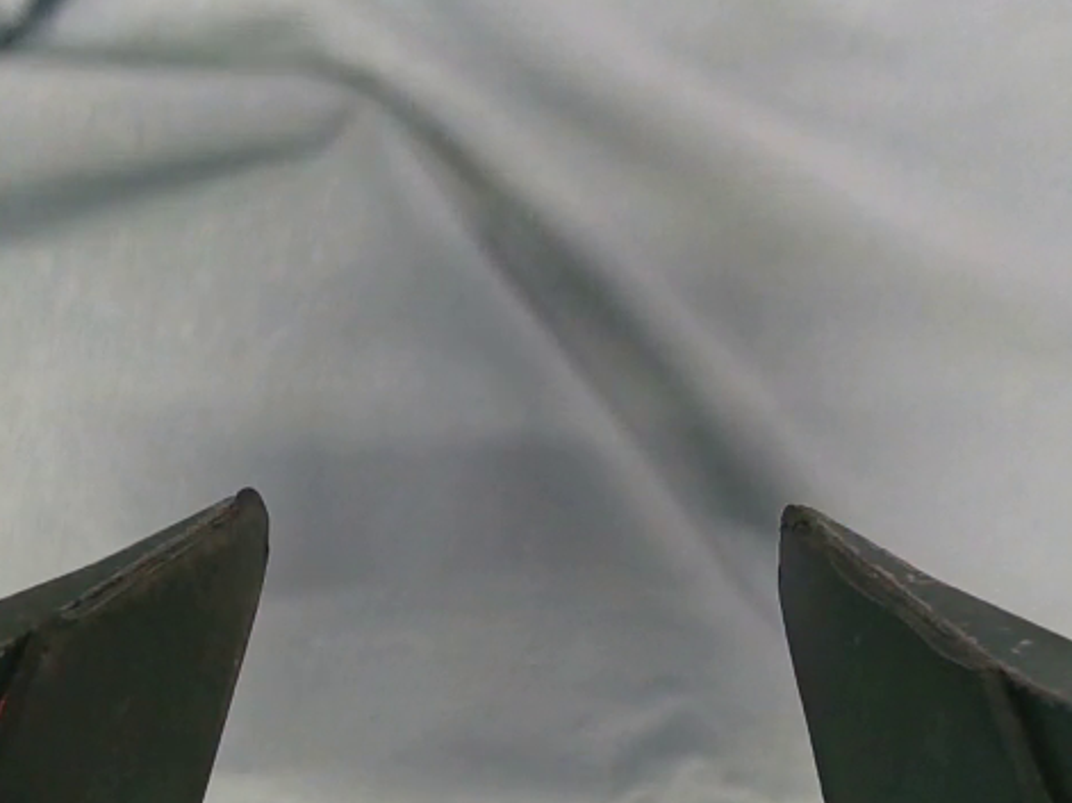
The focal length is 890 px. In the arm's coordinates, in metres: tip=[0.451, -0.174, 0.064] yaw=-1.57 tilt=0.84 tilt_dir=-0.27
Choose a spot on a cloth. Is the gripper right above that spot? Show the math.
Cloth: at (536, 221)
Going straight down, the gripper lands at: (466, 478)
Error right in the image ≈ 0.014 m
Error up in the image ≈ 0.055 m
Image right, in the arm's axes = (cos(yaw), sin(yaw)) = (cos(-1.57), sin(-1.57)) = (0.001, -1.000)
Image up, in the arm's axes = (-sin(yaw), cos(yaw)) = (1.000, 0.001)
Move = error right × image right + error up × image up = 0.014 × (0.001, -1.000) + 0.055 × (1.000, 0.001) = (0.055, -0.014) m
Goal = tip + move = (0.451, -0.174) + (0.055, -0.014) = (0.506, -0.188) m
Length of the move = √(0.055² + (-0.014)²) = 0.057 m
Lined up (within 0.02 m)? 0.057 ≥ 0.02, so no
